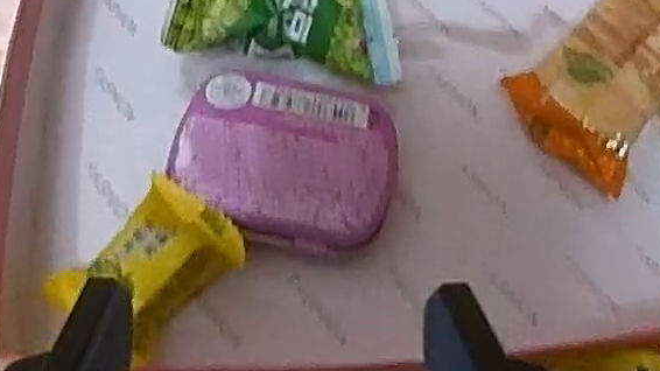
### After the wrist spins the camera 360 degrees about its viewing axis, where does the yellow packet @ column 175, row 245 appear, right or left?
left

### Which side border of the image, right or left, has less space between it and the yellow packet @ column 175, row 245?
left

